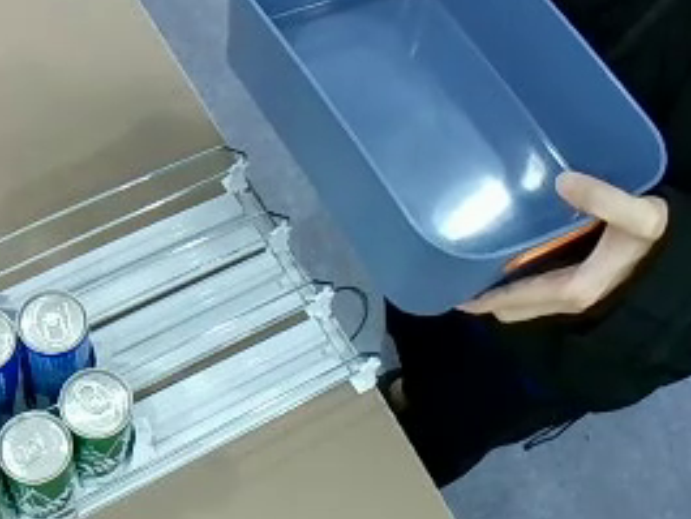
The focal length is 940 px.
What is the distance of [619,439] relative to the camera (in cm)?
190.6

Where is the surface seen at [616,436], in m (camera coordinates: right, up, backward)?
(0.578, -0.363, -1.905)

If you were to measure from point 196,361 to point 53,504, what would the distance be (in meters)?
0.19

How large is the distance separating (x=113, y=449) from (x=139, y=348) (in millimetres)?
151

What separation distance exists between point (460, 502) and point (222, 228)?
1079 mm

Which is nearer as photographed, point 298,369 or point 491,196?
point 491,196

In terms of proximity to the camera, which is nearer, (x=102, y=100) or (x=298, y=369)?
(x=298, y=369)

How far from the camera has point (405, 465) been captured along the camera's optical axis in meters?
0.80

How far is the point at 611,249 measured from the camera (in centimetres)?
56.4

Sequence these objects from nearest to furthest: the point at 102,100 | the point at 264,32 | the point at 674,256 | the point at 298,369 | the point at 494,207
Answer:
the point at 674,256, the point at 264,32, the point at 494,207, the point at 298,369, the point at 102,100

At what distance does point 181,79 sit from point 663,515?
1421 mm

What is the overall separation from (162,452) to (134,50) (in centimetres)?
43.7

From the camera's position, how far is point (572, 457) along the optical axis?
186.1 cm

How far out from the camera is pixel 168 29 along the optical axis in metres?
2.13

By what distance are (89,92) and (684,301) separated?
61.3 centimetres

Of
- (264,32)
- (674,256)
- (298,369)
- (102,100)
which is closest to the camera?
(674,256)

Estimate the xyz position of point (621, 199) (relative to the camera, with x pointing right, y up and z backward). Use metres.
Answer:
(0.164, 0.038, -0.544)

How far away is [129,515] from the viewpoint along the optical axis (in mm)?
724

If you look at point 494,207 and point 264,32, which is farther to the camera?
point 494,207

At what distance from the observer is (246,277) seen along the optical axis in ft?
2.78

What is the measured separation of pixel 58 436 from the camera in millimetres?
603

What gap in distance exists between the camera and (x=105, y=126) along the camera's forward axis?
35.43 inches

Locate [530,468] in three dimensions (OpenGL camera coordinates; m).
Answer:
(0.376, -0.413, -1.829)
